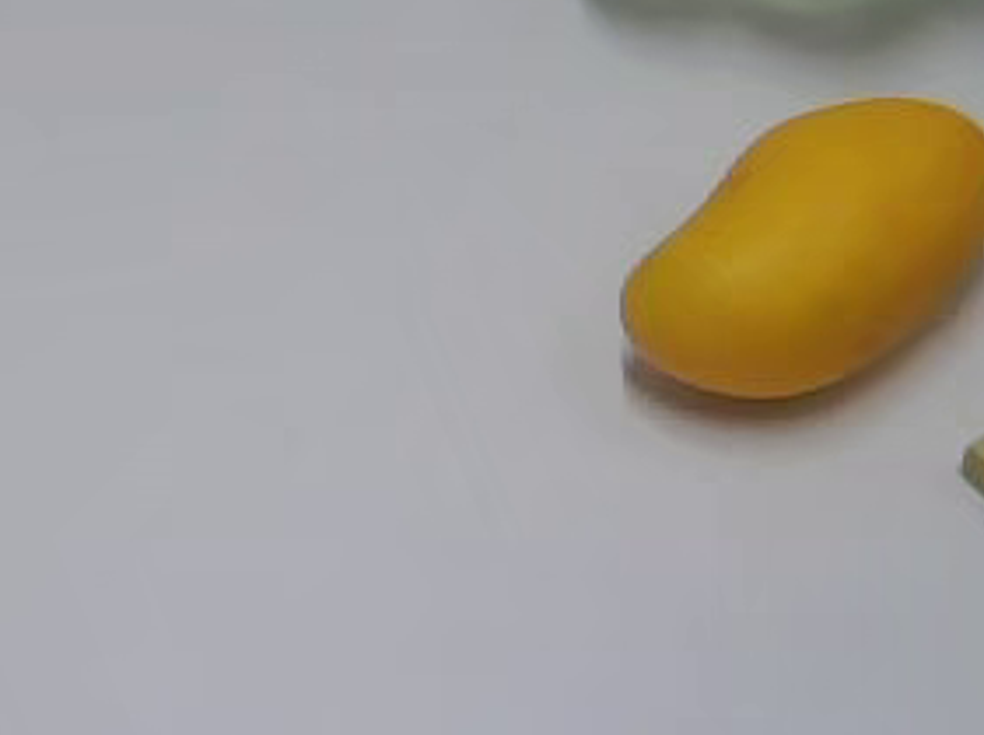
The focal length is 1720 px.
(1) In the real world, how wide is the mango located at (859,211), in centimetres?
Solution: 6.4
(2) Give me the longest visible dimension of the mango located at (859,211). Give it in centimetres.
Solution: 10.4
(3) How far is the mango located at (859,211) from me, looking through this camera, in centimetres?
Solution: 43.7
